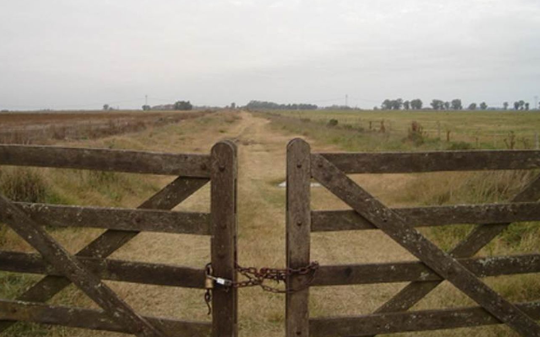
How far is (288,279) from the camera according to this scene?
305 cm

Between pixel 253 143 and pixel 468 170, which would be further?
pixel 253 143

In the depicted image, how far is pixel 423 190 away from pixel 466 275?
787cm

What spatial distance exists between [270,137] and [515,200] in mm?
36639

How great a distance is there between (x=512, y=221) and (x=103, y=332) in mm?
4109

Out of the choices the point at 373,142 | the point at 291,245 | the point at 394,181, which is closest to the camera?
the point at 291,245

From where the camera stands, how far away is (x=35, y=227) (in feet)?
10.5

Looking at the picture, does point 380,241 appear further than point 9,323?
Yes

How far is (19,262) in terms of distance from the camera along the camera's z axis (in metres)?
3.32

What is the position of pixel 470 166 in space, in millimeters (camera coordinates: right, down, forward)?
(1482, -16, 3341)

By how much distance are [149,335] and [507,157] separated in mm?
2893

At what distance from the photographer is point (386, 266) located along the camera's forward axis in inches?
127

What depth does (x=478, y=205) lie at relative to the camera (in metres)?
3.35

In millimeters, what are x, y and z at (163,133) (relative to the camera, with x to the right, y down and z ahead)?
(-8607, -2824, 36183)

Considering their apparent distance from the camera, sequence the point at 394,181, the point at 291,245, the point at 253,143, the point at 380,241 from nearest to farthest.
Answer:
the point at 291,245, the point at 380,241, the point at 394,181, the point at 253,143

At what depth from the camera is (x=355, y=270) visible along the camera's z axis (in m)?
3.17

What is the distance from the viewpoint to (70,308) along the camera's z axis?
3318mm

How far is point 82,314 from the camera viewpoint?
3.28 m

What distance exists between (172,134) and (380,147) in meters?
20.3

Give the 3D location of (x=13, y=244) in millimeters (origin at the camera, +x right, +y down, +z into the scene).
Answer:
(-3865, 1144, 6762)

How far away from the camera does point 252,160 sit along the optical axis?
21.6 meters

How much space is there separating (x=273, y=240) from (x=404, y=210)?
5040mm

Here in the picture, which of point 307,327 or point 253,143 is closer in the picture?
point 307,327
